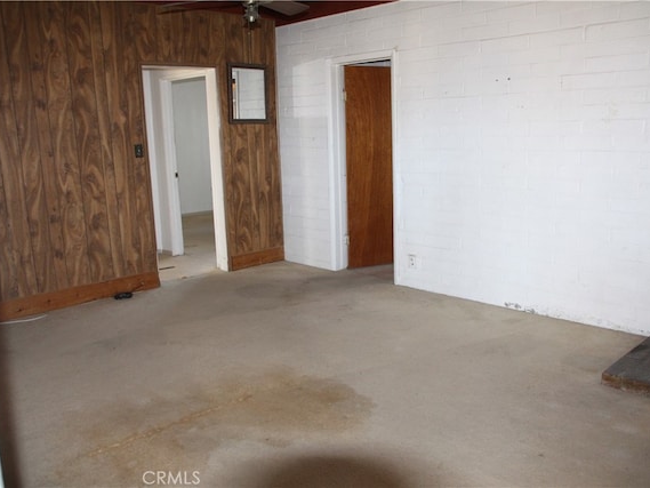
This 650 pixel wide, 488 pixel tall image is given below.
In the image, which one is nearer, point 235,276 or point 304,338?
point 304,338

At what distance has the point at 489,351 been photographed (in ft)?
12.2

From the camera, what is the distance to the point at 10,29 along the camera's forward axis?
171 inches

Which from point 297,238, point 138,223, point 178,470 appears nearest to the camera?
point 178,470

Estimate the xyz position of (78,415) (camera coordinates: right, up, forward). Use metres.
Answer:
(-1.25, -0.87, 3.04)

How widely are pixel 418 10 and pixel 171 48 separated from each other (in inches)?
85.7

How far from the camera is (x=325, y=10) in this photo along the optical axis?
213 inches

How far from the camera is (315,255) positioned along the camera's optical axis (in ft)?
20.1

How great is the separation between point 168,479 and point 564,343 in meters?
2.59

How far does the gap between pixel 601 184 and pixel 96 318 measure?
149 inches

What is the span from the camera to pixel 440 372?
11.2 ft

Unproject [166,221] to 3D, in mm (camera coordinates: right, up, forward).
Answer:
(-1804, 260, 6815)

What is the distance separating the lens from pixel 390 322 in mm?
4304

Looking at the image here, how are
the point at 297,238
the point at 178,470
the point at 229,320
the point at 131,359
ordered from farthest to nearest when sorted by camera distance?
1. the point at 297,238
2. the point at 229,320
3. the point at 131,359
4. the point at 178,470

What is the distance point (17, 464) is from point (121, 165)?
3.01m

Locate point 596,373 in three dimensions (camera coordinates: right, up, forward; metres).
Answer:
(1.54, -0.73, 3.34)

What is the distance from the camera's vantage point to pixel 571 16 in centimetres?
392

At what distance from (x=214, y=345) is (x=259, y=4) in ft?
7.51

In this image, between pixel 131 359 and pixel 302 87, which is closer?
pixel 131 359

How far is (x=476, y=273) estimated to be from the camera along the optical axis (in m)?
4.74

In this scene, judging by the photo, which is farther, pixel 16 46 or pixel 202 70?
pixel 202 70

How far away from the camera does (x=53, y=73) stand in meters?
4.62

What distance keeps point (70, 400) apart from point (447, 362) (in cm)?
212
